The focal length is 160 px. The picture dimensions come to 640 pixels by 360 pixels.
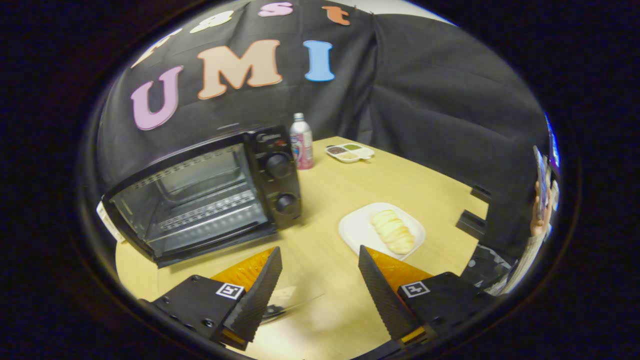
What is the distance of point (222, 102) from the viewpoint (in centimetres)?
48.3

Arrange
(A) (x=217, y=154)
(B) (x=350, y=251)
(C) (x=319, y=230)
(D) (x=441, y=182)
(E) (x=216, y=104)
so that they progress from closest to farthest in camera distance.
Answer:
1. (A) (x=217, y=154)
2. (B) (x=350, y=251)
3. (C) (x=319, y=230)
4. (D) (x=441, y=182)
5. (E) (x=216, y=104)

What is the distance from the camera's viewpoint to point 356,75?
0.70 m

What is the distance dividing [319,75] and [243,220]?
30.60 inches

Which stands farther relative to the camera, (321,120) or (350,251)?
(321,120)

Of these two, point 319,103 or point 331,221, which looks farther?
point 319,103

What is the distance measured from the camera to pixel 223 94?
465 millimetres

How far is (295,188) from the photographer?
0.25 meters

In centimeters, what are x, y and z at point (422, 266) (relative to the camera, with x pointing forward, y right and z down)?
(19.7, 15.8, 14.7)

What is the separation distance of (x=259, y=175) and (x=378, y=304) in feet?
0.69

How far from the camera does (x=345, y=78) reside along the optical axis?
0.68m

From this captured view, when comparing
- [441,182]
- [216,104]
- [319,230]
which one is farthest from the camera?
[216,104]

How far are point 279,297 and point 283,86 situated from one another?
0.80m

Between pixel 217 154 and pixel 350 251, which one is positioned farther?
pixel 350 251

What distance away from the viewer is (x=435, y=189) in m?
0.36

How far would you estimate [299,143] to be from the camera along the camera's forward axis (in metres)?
0.48

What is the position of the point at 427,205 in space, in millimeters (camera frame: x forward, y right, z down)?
(315, 236, 50)

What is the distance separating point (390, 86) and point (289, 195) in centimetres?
95.5

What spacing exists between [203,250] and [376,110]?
3.593 feet

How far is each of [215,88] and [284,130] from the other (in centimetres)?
57.7

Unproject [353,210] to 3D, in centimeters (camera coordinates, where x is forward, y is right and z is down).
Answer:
(33.0, 6.1, 5.6)

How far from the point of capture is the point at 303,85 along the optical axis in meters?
0.61

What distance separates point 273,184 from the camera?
22.6 cm
